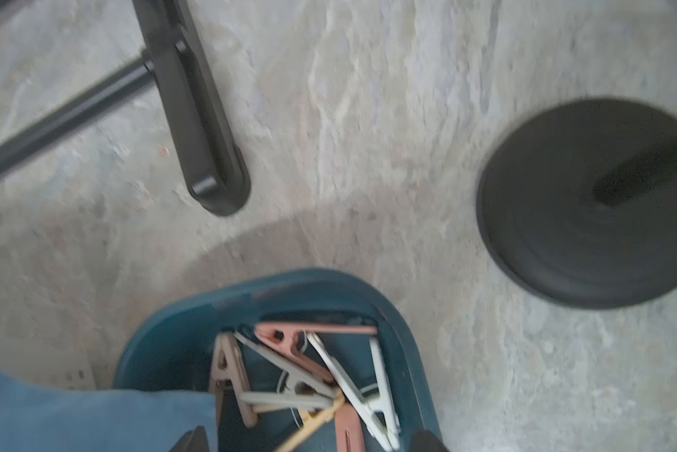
As pictured, are the gripper fingers to the right or the left of the coral pink plastic clothespin at 267,328? Answer in JSON.
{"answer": "right"}

Would the gripper's fingertips be short of the coral pink plastic clothespin at 267,328 after a 5 cm push forward? Answer in JSON.
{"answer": true}

Is rightward gripper motion going to take it away from the teal tray at 166,356? Answer in JSON.
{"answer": true}

